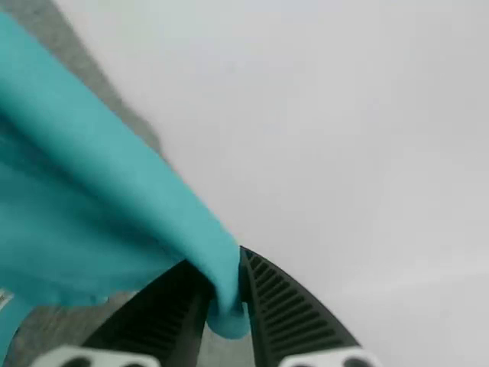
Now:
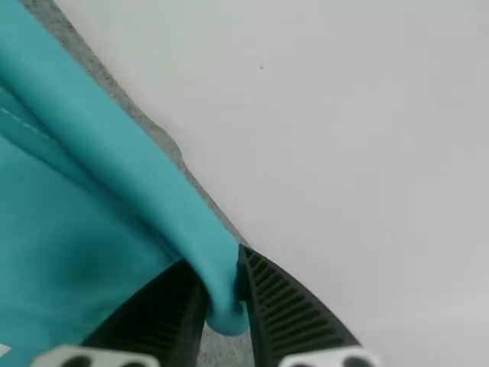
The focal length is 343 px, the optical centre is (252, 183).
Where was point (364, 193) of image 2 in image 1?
[318, 178]
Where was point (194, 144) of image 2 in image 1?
[175, 135]
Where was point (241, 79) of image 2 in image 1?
[218, 79]
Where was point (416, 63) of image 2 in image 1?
[354, 70]
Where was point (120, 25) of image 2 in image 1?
[117, 29]
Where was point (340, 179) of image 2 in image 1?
[298, 165]
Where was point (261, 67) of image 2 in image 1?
[235, 69]
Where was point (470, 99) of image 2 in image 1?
[395, 99]
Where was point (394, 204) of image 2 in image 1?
[342, 187]
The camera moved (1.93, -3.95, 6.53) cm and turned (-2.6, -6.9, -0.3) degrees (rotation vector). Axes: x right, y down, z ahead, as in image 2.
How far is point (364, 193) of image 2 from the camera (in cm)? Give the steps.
Match in image 1: (318, 178)
Lens distortion: small
Without the rotation = (318, 178) rotated by (2.6, 6.9, 0.3) degrees = (362, 162)
Disparity in y = 162 - 193 = -31 px
Pixels from centre = 162 - 183 = -21 px
Depth = (focal length × move down - pixels from centre × move ahead) / disparity = (343 × (-3.95) - (-21) × 6.53) / (-31) = (-1354.85 - (-137.13)) / (-31) = -1217.72 / (-31) = 39.3 cm
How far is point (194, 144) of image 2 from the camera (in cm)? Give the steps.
Match in image 1: (175, 135)
Lens distortion: small
Without the rotation = (175, 135) rotated by (2.6, 6.9, 0.3) degrees = (217, 120)
Disparity in y = 120 - 144 = -24 px
Pixels from centre = 120 - 183 = -63 px
Depth = (focal length × move down - pixels from centre × move ahead) / disparity = (343 × (-3.95) - (-63) × 6.53) / (-24) = (-1354.85 - (-411.39)) / (-24) = -943.46 / (-24) = 39.3 cm
